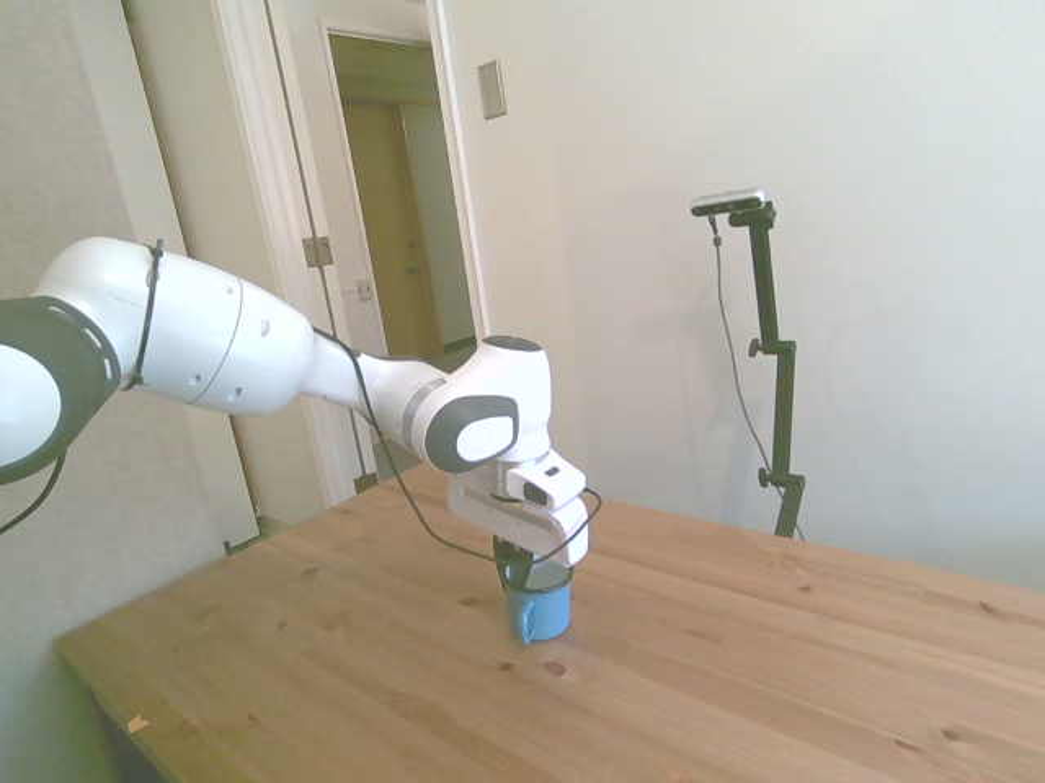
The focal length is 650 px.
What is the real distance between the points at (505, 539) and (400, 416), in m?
0.228
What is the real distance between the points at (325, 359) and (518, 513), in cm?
28.8
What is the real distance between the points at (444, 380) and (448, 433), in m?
0.065
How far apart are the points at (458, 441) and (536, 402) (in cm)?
10.8
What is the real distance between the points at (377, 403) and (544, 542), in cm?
24.8
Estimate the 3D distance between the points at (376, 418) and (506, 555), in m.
0.245
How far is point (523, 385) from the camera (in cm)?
69.2
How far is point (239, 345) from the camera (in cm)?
47.6
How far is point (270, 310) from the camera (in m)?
0.500
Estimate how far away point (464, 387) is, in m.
0.660
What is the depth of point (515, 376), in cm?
68.5
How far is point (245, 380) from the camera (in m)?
0.489
